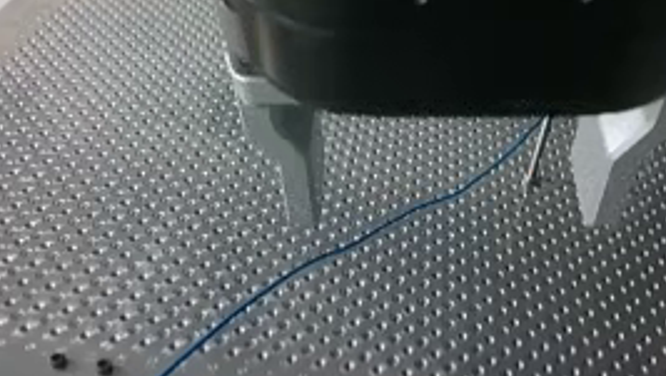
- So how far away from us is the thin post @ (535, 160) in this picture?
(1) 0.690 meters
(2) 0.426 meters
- 1
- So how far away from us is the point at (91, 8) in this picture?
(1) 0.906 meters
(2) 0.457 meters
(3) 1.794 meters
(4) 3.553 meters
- 1
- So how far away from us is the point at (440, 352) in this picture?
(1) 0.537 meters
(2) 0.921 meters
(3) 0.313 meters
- 1
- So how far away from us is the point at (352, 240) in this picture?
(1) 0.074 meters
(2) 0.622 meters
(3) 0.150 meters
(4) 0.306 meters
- 2
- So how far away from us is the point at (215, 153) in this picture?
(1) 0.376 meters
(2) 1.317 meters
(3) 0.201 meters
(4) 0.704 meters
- 4
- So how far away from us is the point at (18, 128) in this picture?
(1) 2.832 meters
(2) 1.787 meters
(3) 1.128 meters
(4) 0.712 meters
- 4
